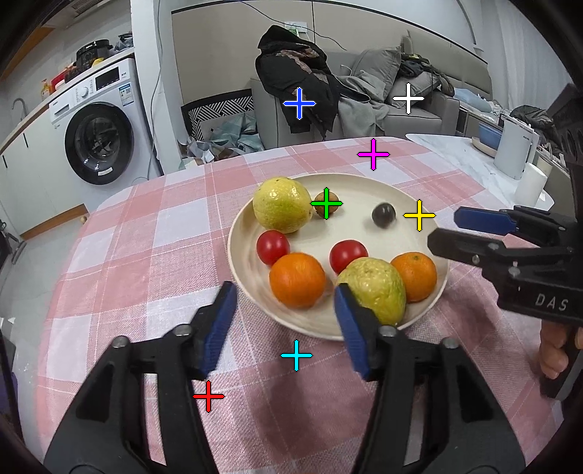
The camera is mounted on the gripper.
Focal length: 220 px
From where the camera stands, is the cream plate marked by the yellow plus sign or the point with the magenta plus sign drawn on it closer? cream plate marked by the yellow plus sign
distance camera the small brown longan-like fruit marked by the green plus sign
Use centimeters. 23
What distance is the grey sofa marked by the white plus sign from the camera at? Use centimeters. 120
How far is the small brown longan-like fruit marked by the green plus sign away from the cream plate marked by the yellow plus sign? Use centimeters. 10
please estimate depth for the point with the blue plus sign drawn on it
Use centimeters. 81
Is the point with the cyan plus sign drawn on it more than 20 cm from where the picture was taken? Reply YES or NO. NO.
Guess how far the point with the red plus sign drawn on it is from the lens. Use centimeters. 11
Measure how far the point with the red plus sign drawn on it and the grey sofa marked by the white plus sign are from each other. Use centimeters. 175
